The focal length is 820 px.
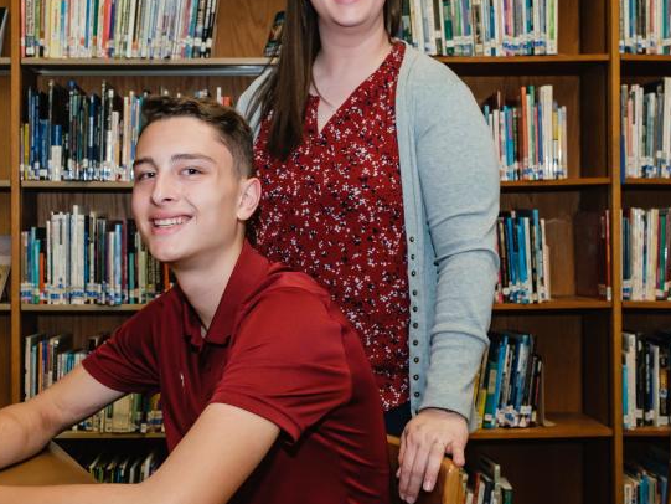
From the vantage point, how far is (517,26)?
299cm

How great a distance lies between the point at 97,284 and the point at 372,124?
1681 mm

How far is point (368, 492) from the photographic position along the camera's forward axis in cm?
112

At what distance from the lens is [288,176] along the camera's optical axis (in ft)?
4.99

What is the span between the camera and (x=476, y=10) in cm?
298

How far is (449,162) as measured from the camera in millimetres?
1426

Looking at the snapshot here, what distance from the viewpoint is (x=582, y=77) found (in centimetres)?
327

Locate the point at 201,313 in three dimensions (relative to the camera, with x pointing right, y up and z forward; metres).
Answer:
(-0.20, -0.09, 1.24)

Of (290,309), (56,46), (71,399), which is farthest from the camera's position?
(56,46)

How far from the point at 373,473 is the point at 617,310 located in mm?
2097

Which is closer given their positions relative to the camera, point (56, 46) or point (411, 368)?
point (411, 368)

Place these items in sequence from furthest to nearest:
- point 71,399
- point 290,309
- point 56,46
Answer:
point 56,46 > point 71,399 > point 290,309

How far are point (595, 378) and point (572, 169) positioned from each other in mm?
813

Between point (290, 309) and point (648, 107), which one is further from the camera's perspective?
point (648, 107)

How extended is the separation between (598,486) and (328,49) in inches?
90.7

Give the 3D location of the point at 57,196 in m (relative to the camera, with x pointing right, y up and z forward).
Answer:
(-1.10, 0.22, 3.15)

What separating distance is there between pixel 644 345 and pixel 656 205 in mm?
613

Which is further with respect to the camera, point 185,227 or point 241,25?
point 241,25

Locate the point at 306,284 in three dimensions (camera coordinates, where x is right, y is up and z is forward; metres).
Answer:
(-0.04, -0.05, 1.17)

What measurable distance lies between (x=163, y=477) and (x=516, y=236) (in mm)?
2277

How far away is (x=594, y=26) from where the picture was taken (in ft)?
10.3

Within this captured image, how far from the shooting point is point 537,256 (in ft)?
9.89

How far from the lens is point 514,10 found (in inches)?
118
